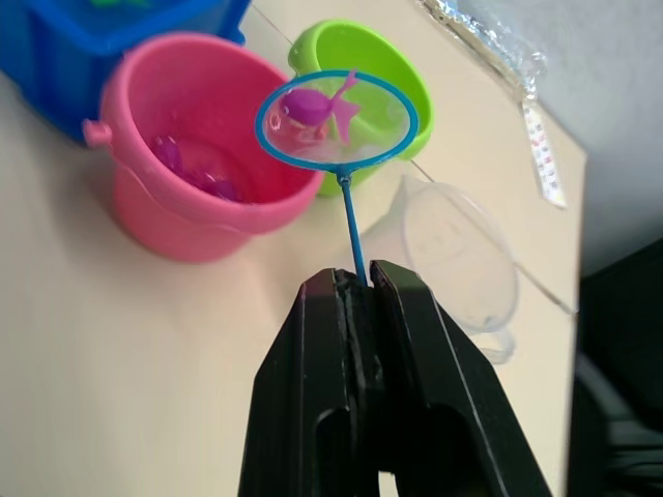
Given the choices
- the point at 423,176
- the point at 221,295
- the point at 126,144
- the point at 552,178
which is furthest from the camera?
the point at 552,178

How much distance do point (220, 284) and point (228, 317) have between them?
23 millimetres

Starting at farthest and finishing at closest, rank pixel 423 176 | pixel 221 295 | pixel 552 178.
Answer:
pixel 552 178, pixel 423 176, pixel 221 295

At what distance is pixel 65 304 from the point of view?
0.222m

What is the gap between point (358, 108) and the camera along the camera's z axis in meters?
0.200

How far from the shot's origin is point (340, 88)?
202 mm

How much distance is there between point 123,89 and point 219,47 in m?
0.061

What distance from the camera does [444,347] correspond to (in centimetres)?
6.2

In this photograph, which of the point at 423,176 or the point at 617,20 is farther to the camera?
the point at 617,20

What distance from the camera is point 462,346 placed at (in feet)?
0.209

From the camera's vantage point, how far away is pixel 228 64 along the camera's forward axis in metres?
0.227

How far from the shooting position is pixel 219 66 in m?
0.227

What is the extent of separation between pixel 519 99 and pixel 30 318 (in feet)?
2.335

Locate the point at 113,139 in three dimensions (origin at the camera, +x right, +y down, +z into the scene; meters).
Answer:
(-0.097, -0.047, 0.181)

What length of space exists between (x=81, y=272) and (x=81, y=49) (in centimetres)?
12.0

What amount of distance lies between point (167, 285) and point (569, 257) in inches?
19.91

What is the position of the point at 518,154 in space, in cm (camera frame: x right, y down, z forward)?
(27.3, -12.9, 58.3)

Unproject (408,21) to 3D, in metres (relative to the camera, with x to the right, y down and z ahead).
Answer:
(0.113, -0.322, 0.581)

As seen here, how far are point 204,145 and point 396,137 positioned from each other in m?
0.144

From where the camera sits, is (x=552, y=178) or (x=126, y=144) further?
(x=552, y=178)

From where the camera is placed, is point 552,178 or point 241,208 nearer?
point 241,208

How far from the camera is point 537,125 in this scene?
0.656 m

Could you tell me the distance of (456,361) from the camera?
0.061 metres
